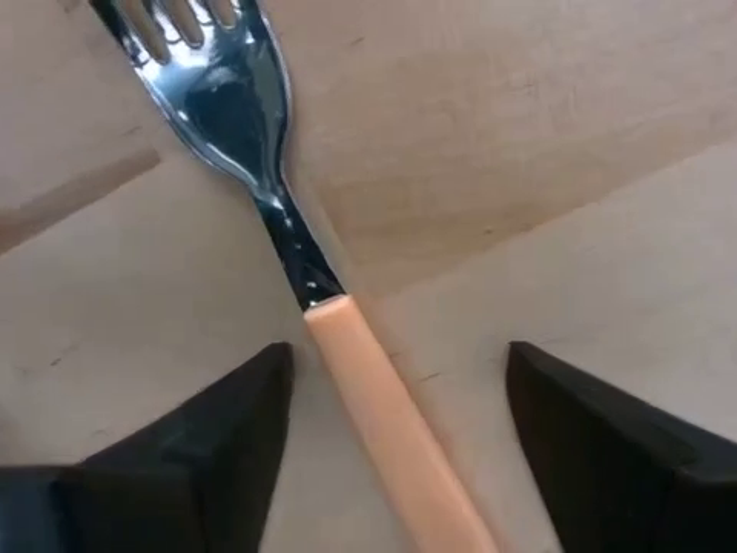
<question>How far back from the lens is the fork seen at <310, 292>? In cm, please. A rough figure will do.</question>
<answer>10</answer>
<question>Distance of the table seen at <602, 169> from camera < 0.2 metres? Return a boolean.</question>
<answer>True</answer>
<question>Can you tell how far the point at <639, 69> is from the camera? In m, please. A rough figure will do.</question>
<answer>0.09</answer>
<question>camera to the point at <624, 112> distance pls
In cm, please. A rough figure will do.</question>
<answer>10</answer>
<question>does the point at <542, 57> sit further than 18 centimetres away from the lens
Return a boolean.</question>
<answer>False</answer>
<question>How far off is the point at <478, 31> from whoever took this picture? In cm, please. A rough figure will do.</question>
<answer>9</answer>
